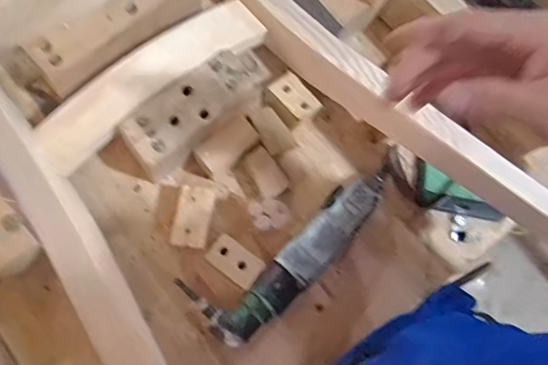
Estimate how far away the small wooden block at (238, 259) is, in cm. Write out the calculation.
Opposite edges: (210, 244), (256, 279)
Actual size ≈ 6.1 cm
Size in the image = √((256 - 210)² + (279 - 244)²) = 58 px
Focal length ≈ 490 px
Depth = focal length · actual size / size in the image = 490 · 6.1 / 58 = 51.5 cm
